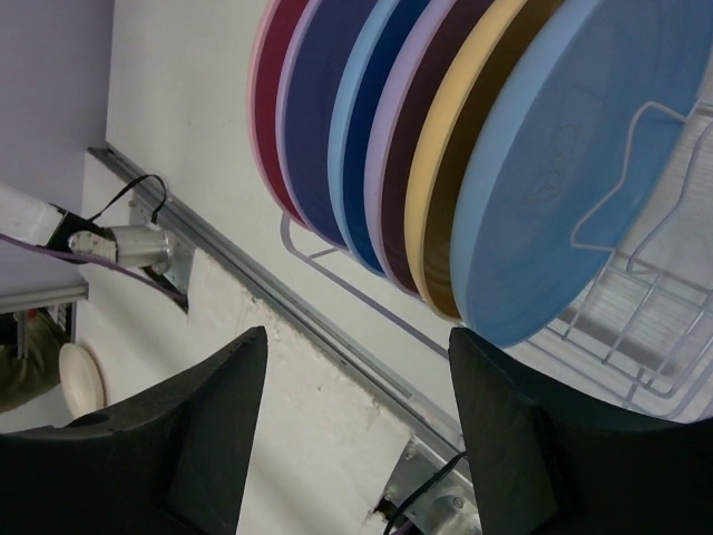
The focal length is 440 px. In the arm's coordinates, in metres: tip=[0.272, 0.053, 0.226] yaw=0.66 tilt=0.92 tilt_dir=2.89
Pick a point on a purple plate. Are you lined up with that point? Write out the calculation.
Purple plate: at (443, 25)
Where the gripper would land, going straight down: (554, 261)
Error right in the image ≈ 0.006 m, ignoring height (the point only appears left of the landing spot because of the viewpoint)
Error up in the image ≈ 0.112 m
Image right, in the arm's axes = (cos(yaw), sin(yaw)) = (cos(0.66), sin(0.66)) = (0.790, 0.613)
Image up, in the arm's axes = (-sin(yaw), cos(yaw)) = (-0.613, 0.790)
Move = error right · image right + error up · image up = 0.006 · (0.790, 0.613) + 0.112 · (-0.613, 0.790) = (-0.064, 0.092) m
New position = tip + move = (0.272, 0.053) + (-0.064, 0.092) = (0.208, 0.145) m
Distance to move = √((-0.064)² + 0.092²) = 0.112 m
Lined up (within 0.02 m)? 0.112 ≥ 0.02, so no
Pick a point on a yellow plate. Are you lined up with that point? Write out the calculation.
Yellow plate: at (510, 22)
Where the gripper would land, going straight down: (554, 261)
Error right in the image ≈ 0.030 m, ignoring height (the point only appears left of the landing spot because of the viewpoint)
Error up in the image ≈ 0.109 m
Image right, in the arm's axes = (cos(yaw), sin(yaw)) = (cos(0.66), sin(0.66)) = (0.790, 0.613)
Image up, in the arm's axes = (-sin(yaw), cos(yaw)) = (-0.613, 0.790)
Move = error right · image right + error up · image up = 0.030 · (0.790, 0.613) + 0.109 · (-0.613, 0.790) = (-0.043, 0.105) m
New position = tip + move = (0.272, 0.053) + (-0.043, 0.105) = (0.229, 0.158) m
Distance to move = √((-0.043)² + 0.105²) = 0.113 m
Lined up (within 0.02 m)? 0.113 ≥ 0.02, so no
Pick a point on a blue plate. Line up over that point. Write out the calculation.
Blue plate: at (605, 56)
Where the gripper would land, going straight down: (554, 261)
Error right in the image ≈ 0.054 m
Error up in the image ≈ 0.100 m
Image right, in the arm's axes = (cos(yaw), sin(yaw)) = (cos(0.66), sin(0.66)) = (0.790, 0.613)
Image up, in the arm's axes = (-sin(yaw), cos(yaw)) = (-0.613, 0.790)
Move = error right · image right + error up · image up = 0.054 · (0.790, 0.613) + 0.100 · (-0.613, 0.790) = (-0.019, 0.112) m
New position = tip + move = (0.272, 0.053) + (-0.019, 0.112) = (0.253, 0.165) m
Distance to move = √((-0.019)² + 0.112²) = 0.114 m
Lined up already (within 0.02 m)? 0.114 ≥ 0.02, so no
